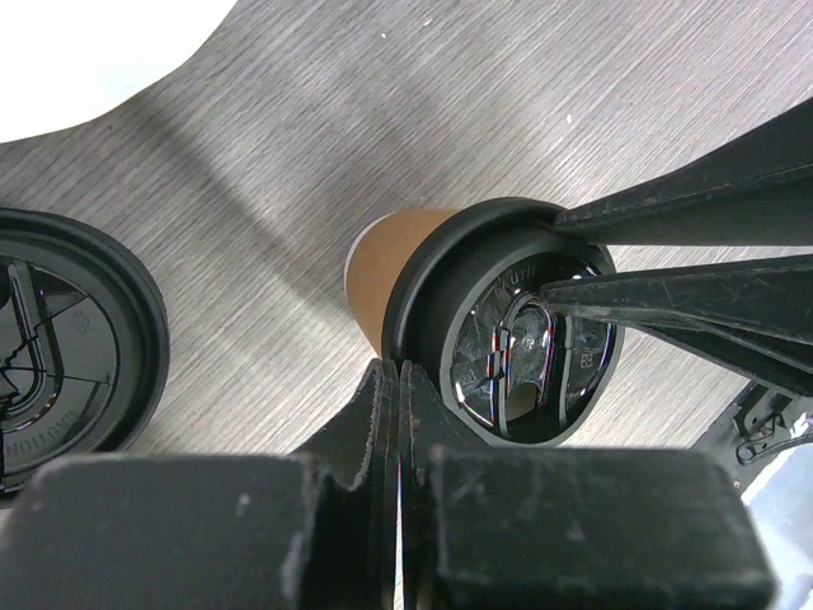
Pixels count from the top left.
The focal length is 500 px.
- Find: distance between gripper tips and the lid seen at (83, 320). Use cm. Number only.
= 9.3
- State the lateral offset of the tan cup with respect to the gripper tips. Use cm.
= left: 0.4
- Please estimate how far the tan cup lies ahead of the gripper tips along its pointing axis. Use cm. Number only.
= 6.0
